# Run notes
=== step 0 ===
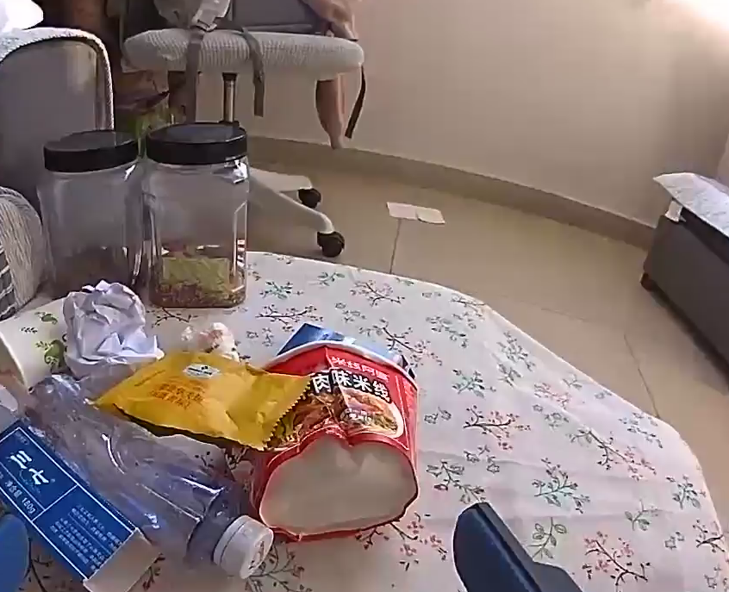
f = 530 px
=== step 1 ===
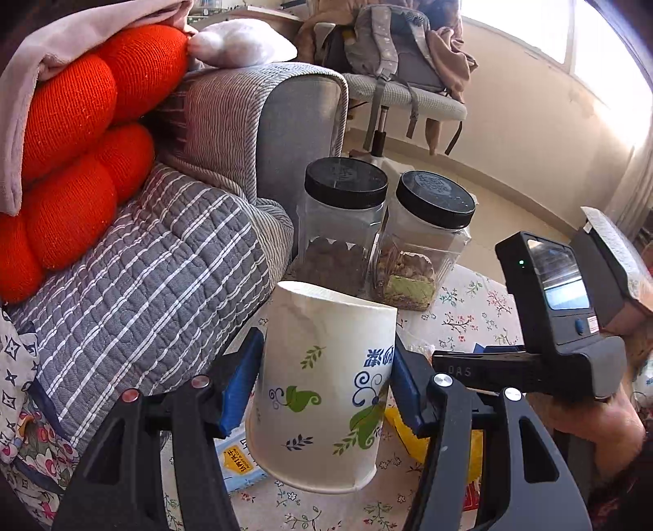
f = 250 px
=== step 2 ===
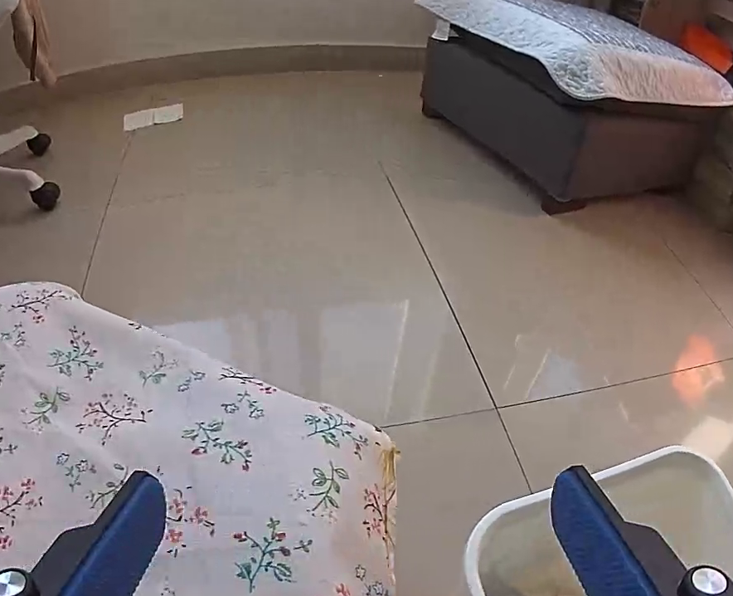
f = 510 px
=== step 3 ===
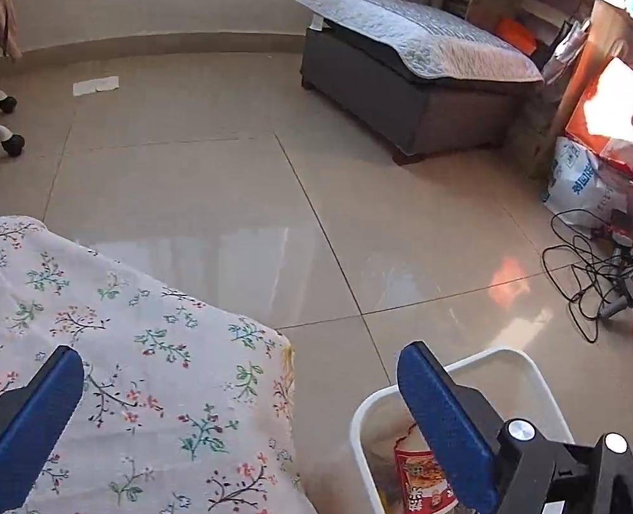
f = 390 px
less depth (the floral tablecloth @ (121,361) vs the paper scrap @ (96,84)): The floral tablecloth.
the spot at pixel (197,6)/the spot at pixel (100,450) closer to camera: The spot at pixel (100,450).
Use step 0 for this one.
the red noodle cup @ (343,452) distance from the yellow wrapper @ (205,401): 0.082 metres.
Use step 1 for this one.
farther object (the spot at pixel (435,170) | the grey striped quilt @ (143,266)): The spot at pixel (435,170).
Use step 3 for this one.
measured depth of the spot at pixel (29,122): 0.906 metres.
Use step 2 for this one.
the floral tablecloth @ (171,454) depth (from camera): 0.287 metres.
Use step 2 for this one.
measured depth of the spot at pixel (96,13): 1.262 metres.
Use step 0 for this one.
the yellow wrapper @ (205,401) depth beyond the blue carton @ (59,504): 0.069 metres.
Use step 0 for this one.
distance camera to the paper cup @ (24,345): 0.321 metres.
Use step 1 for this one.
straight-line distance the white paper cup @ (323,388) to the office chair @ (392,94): 0.737 metres.
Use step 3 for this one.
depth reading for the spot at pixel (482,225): 0.952 metres.
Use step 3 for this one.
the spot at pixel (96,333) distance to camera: 0.288 metres.
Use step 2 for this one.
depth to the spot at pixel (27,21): 0.841 metres.
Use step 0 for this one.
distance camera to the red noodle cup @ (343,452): 0.262 metres.
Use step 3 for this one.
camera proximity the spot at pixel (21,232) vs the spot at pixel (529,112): The spot at pixel (21,232).
